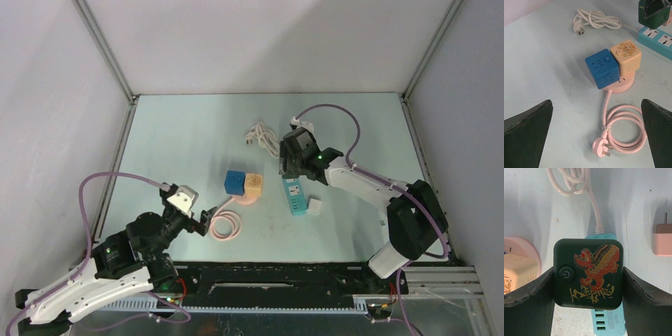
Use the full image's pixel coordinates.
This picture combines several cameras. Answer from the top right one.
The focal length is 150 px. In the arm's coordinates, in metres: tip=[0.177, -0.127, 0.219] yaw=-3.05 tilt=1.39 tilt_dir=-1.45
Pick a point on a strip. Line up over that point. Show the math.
Strip: pixel (666, 45)
Spot straight below the gripper: (612, 137)
Offset right in the picture ≈ 0.155 m
Offset up in the picture ≈ 0.224 m
Picture right, in the arm's axes = (cos(yaw), sin(yaw)) = (cos(-3.05), sin(-3.05)) = (-0.996, -0.091)
Picture up, in the arm's axes = (-sin(yaw), cos(yaw)) = (0.091, -0.996)
Move = offset right × picture right + offset up × picture up = 0.155 × (-0.996, -0.091) + 0.224 × (0.091, -0.996) = (-0.134, -0.237) m
New position = tip + move = (0.177, -0.127) + (-0.134, -0.237) = (0.043, -0.364) m
Distance to move = √((-0.134)² + (-0.237)²) = 0.272 m
Lined up to begin with (within 0.02 m)? 0.272 ≥ 0.02, so no
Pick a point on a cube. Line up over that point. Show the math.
Cube: pixel (653, 14)
Spot straight below the gripper: (612, 137)
Offset right in the picture ≈ 0.107 m
Offset up in the picture ≈ 0.227 m
Picture right, in the arm's axes = (cos(yaw), sin(yaw)) = (cos(-3.05), sin(-3.05)) = (-0.996, -0.091)
Picture up, in the arm's axes = (-sin(yaw), cos(yaw)) = (0.091, -0.996)
Move = offset right × picture right + offset up × picture up = 0.107 × (-0.996, -0.091) + 0.227 × (0.091, -0.996) = (-0.086, -0.236) m
New position = tip + move = (0.177, -0.127) + (-0.086, -0.236) = (0.091, -0.363) m
Distance to move = √((-0.086)² + (-0.236)²) = 0.251 m
Lined up to begin with (within 0.02 m)? 0.251 ≥ 0.02, so no
